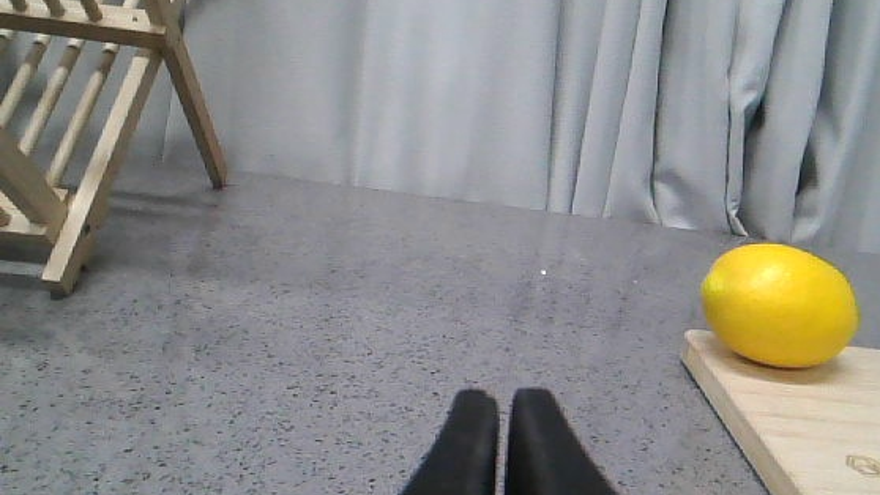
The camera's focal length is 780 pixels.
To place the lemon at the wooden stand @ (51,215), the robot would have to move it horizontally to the left in the image.
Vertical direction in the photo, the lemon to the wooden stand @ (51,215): up.
